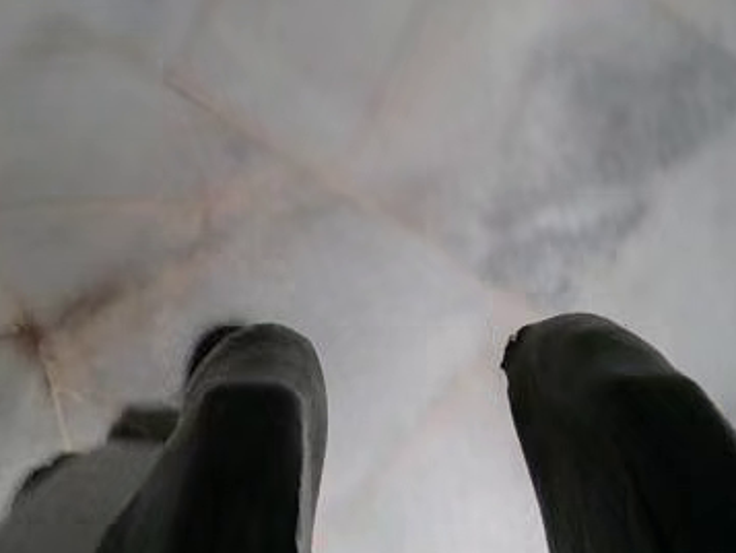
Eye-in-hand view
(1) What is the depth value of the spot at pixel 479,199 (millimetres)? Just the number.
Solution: 648
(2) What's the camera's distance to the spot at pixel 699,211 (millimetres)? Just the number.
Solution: 670
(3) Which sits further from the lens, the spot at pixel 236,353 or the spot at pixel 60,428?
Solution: spot at pixel 60,428
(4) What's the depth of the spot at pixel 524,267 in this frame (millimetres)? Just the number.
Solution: 652
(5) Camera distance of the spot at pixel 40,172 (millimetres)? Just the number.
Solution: 611
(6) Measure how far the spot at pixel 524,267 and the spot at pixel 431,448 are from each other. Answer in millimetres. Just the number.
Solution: 156
